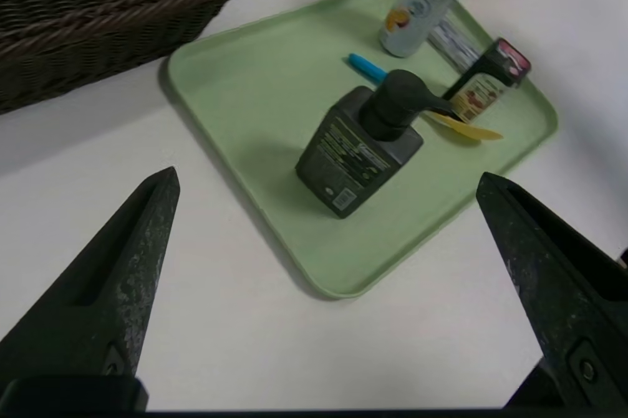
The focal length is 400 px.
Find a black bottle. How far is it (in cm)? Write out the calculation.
Pixel: (367, 141)
Edge pixels: (337, 102), (400, 167)
Size in the image = √((400 - 337)² + (167 - 102)²) = 91 px
Physical size ≈ 5.9 cm
Distance = focal length · physical size / size in the image = 400 · 5.9 / 91 = 25.9 cm
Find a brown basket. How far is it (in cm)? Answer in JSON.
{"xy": [17, 33], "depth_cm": 22.9}
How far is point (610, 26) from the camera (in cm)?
60.3
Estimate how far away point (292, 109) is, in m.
0.381
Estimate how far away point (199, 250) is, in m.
0.307
